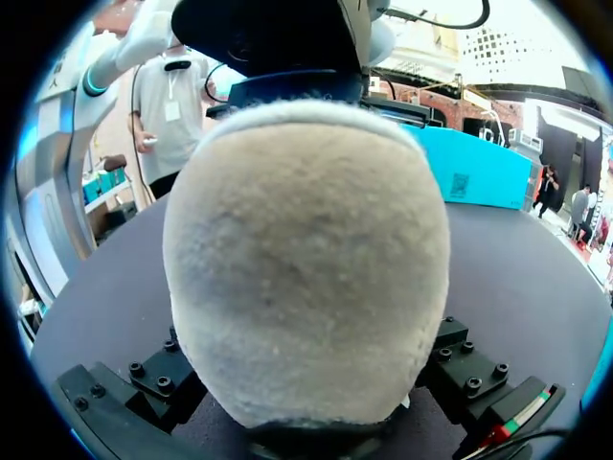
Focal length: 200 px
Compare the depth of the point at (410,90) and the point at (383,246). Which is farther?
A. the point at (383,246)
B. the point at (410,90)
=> B
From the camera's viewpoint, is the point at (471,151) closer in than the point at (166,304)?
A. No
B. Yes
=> A
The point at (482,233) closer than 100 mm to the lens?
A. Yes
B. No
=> B
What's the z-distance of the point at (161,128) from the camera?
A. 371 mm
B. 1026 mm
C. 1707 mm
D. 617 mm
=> D
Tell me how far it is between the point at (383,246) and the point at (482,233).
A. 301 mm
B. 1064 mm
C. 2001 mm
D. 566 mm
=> A
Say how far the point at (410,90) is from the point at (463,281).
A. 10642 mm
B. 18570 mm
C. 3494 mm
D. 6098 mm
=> D
